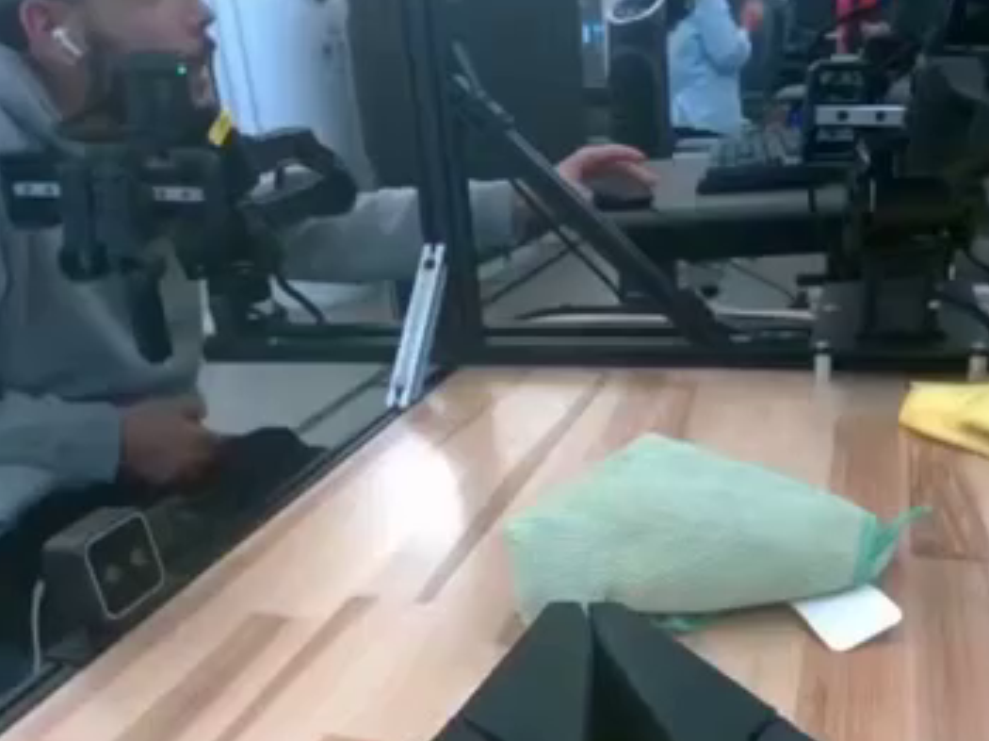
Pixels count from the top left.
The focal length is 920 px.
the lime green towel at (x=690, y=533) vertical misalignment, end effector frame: Down by 11.1 centimeters
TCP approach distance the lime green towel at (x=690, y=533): 27.7 centimeters
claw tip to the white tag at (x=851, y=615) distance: 33.0 centimeters
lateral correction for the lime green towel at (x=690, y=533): Right
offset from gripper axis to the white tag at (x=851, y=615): Right by 14.5 centimeters and down by 14.2 centimeters
